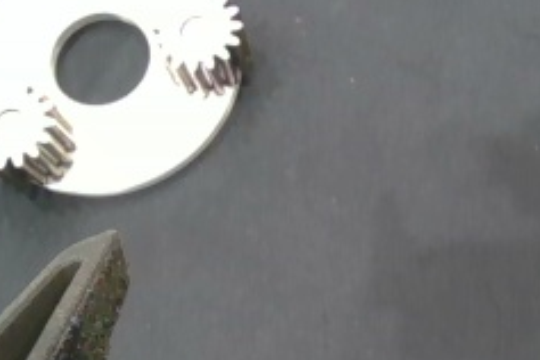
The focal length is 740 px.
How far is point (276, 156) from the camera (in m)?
0.353
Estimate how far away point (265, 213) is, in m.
0.347
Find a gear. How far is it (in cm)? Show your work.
Position in the image: (203, 44)
Edges: (195, 17), (222, 92)
Size in the image = √((222 − 195)² + (92 − 17)²) = 80 px
Actual size ≈ 3.7 cm
Distance = focal length × actual size / size in the image = 740 × 3.7 / 80 = 34.2 cm
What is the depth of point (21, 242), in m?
0.349
